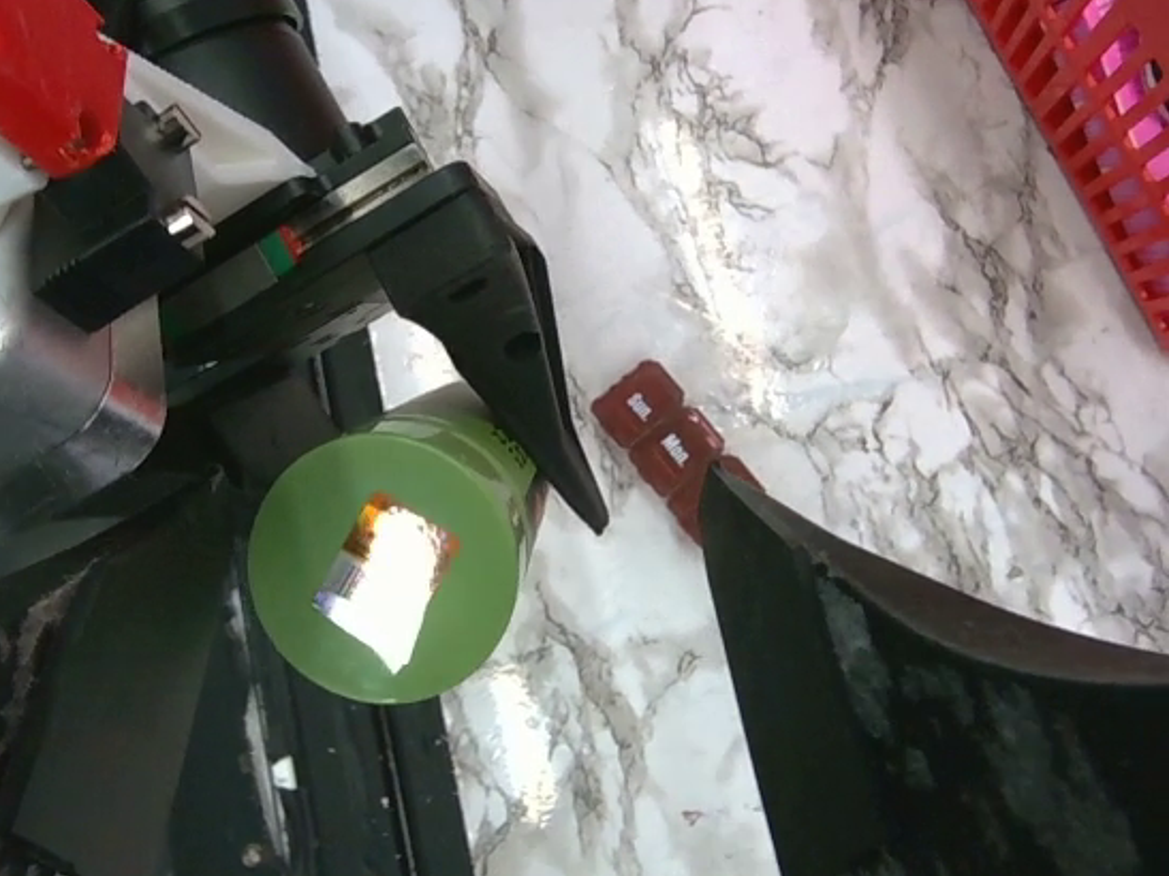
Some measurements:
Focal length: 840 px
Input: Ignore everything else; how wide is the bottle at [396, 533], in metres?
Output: 0.047 metres.
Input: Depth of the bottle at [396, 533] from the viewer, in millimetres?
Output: 148 millimetres.
